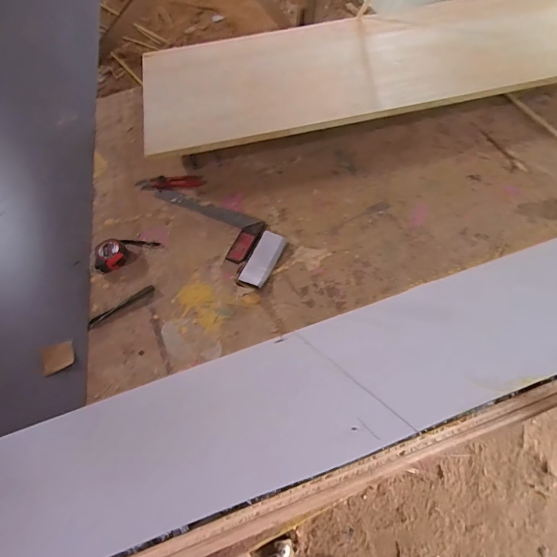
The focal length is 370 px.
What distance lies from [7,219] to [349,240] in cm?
85.9

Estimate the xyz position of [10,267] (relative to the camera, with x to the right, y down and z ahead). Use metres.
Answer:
(-0.732, -0.031, 1.011)

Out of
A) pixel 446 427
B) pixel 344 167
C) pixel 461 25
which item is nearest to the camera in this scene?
pixel 446 427

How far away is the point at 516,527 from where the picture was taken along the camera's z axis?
1297mm

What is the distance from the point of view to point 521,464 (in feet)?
4.577

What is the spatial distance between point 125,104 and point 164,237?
0.527 metres

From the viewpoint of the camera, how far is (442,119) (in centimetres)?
105.9

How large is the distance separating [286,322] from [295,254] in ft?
0.545

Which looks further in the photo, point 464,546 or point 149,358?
point 464,546

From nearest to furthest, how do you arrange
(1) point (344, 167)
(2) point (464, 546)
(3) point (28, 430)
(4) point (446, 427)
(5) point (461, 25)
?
(4) point (446, 427), (3) point (28, 430), (1) point (344, 167), (5) point (461, 25), (2) point (464, 546)

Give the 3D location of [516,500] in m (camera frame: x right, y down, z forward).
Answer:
(0.860, 0.800, 1.335)

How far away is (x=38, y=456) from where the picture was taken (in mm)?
669

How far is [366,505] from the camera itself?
1.324 meters

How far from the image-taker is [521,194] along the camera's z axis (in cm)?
90.7

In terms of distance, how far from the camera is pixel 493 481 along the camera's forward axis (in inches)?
53.61

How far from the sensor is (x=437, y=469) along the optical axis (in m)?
1.382

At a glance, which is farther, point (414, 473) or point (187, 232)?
point (414, 473)

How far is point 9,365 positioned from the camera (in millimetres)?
734

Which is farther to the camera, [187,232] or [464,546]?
[464,546]

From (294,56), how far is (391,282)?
2.857ft

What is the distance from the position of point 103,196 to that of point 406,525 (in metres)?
1.452

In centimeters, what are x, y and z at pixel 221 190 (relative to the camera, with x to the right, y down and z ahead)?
(-14.6, -22.4, 93.8)

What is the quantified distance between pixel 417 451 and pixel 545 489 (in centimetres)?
155.8
